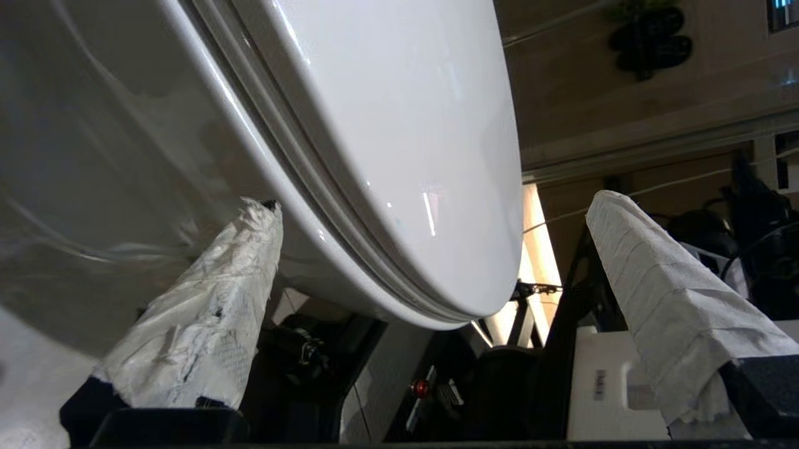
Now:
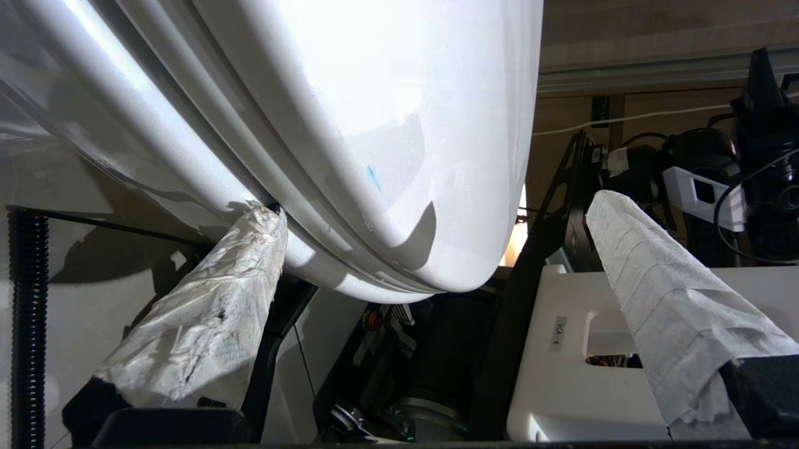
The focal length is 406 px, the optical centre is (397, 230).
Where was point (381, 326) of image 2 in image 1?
[428, 394]
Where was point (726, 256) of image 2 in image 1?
hidden
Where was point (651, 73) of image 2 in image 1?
[650, 151]
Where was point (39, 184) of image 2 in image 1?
[158, 291]
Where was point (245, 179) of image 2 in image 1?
[326, 232]
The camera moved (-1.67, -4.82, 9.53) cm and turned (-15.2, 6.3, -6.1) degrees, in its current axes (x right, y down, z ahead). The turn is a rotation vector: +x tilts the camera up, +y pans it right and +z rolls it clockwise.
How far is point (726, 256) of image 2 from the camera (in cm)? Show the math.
Match in image 1: hidden, so can't triangulate
Estimated depth ~ 55.2 cm
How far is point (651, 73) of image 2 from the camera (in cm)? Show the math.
Match in image 1: (650, 151)
Lens distortion: small
Corrected for the turn = (650, 151) rotated by (15.2, -6.3, 6.1) degrees = (621, 66)
Parallax in x = 621 - 651 = -30 px
Pixels from centre = 621 - 397 = 224 px
Depth = (focal length * move right - pixels from centre * move ahead) / parallax = (406 * (-1.67) - 224 * 9.53) / (-30) = (-678.02 - 2134.72) / (-30) = -2812.74 / (-30) = 93.8 cm
